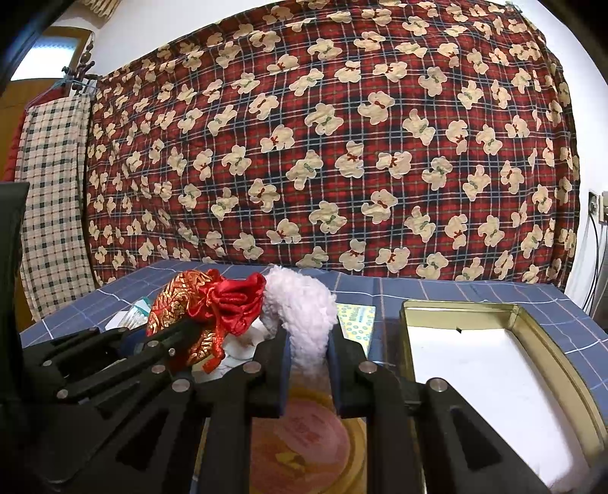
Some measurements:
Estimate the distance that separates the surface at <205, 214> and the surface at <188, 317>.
45.8 cm.

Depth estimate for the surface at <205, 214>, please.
53.1 cm.

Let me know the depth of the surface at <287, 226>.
50.2 cm.

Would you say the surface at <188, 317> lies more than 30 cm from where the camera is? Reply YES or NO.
NO.

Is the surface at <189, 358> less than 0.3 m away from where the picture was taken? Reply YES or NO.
YES.

